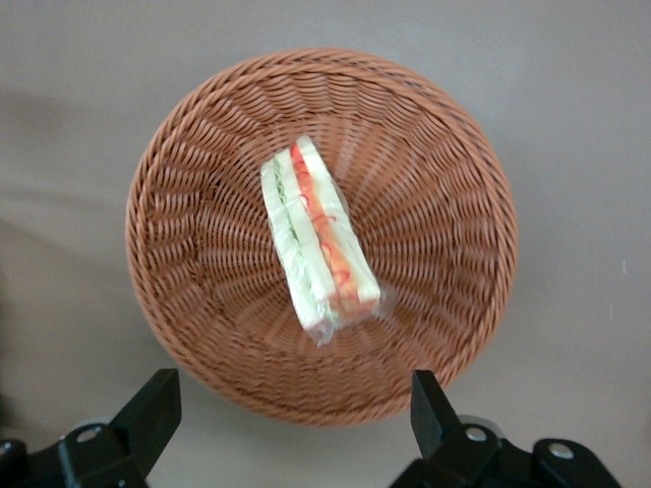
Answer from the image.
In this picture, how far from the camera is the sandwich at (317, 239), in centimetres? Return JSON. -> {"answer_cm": 23.6}
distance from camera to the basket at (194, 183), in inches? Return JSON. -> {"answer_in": 12.4}
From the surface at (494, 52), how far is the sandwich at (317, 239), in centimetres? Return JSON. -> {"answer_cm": 20.3}
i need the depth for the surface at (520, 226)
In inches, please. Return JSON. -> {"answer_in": 13.0}
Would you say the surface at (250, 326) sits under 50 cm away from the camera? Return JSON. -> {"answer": true}
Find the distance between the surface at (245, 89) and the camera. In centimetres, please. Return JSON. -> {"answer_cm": 27.0}
